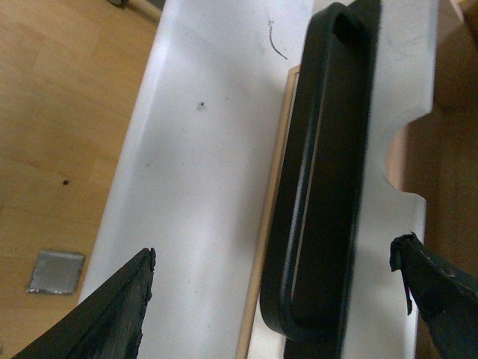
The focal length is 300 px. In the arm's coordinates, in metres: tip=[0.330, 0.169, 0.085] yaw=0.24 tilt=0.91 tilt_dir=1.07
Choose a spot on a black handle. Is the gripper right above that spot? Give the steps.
Black handle: pixel (304, 297)
Where the gripper would land: (101, 225)
Offset right in the image ≈ 0.035 m
Offset up in the image ≈ -0.023 m
Image right, in the arm's axes = (cos(yaw), sin(yaw)) = (cos(0.24), sin(0.24)) = (0.971, 0.238)
Image up, in the arm's axes = (-sin(yaw), cos(yaw)) = (-0.238, 0.971)
Move = offset right · image right + offset up · image up = 0.035 · (0.971, 0.238) + (-0.023) · (-0.238, 0.971) = (0.039, -0.014) m
New position = tip + move = (0.330, 0.169) + (0.039, -0.014) = (0.369, 0.155) m
Length of the move = √(0.039² + (-0.014)²) = 0.041 m
Lined up (within 0.02 m)? 0.041 ≥ 0.02, so no
